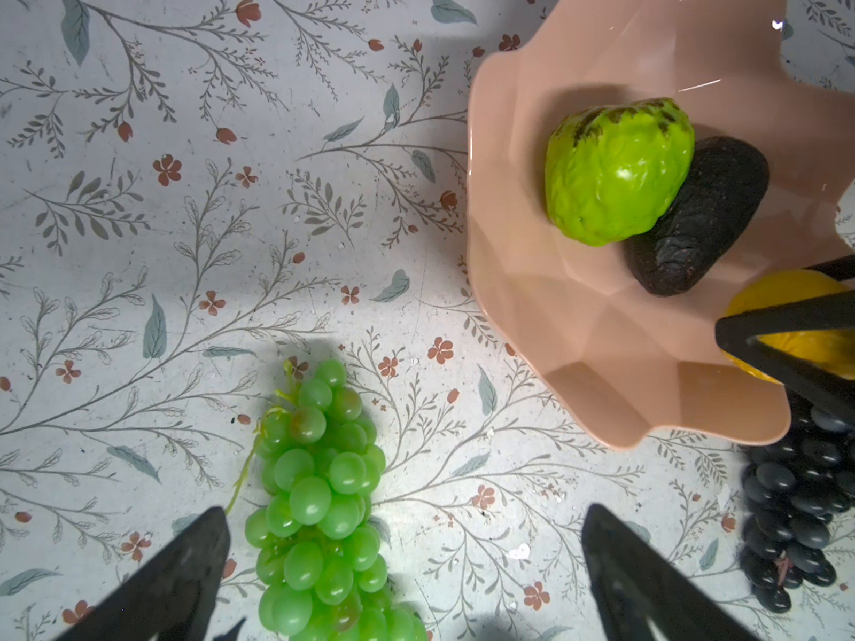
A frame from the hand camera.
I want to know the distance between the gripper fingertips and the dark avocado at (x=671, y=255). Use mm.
214

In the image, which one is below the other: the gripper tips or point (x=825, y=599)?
Point (x=825, y=599)

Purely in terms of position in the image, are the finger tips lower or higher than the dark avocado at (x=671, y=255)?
Lower

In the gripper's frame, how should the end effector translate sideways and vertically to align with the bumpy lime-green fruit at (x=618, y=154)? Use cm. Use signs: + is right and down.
(11, -8)

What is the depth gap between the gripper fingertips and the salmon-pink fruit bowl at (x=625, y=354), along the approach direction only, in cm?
13

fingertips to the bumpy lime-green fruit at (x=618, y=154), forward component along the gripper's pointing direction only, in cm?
13

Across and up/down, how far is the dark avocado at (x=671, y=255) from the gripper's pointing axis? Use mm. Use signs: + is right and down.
(158, -25)

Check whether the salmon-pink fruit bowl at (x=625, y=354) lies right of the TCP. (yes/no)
Yes

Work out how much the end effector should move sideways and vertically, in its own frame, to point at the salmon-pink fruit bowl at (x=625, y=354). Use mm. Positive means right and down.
(142, 34)

